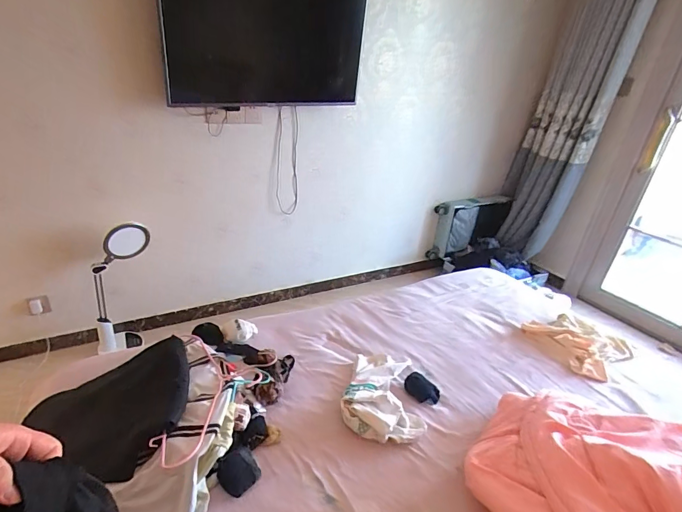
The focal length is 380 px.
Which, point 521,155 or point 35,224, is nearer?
point 35,224

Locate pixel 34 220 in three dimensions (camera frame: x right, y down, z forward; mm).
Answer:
(-1263, -146, 1451)

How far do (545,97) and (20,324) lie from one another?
2703mm

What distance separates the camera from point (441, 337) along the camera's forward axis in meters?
1.263

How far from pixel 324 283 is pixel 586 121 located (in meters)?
1.520

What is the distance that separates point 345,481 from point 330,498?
0.158 feet

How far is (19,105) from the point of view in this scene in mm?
1283

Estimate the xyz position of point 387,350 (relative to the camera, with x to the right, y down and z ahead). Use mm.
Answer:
(137, 288, 1197)

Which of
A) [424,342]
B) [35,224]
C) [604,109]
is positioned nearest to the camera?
[424,342]

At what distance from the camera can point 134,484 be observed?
683 millimetres

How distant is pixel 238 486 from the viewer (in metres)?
0.775

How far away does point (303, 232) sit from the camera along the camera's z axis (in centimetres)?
206.8

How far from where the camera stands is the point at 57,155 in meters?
1.394

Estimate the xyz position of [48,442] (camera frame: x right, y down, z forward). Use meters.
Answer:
(-0.283, 0.181, 0.342)

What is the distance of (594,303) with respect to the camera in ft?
7.662

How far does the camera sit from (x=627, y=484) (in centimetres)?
68.6

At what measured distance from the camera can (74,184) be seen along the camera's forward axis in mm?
1465

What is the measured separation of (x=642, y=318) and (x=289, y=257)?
1.862m

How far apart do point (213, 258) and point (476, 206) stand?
155.7 cm

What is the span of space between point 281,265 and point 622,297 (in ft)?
6.140

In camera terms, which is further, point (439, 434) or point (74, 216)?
point (74, 216)

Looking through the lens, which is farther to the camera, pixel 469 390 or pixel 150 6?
pixel 150 6

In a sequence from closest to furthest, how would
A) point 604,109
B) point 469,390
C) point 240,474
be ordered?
point 240,474 → point 469,390 → point 604,109
